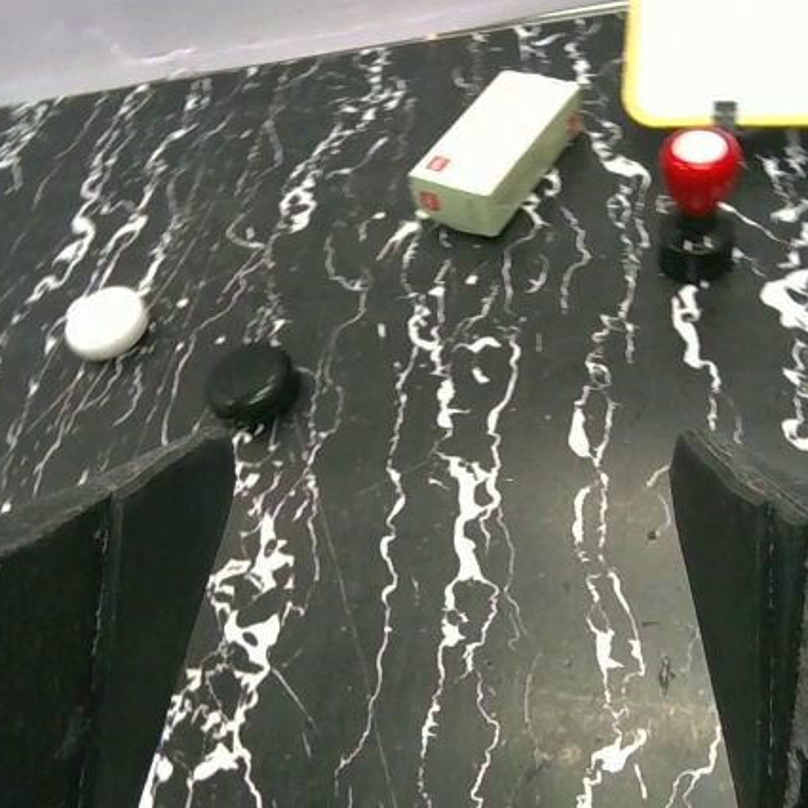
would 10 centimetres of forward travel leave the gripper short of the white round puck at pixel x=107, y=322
yes
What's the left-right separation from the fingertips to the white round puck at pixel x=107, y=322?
About 22.2 centimetres to the left, I think.
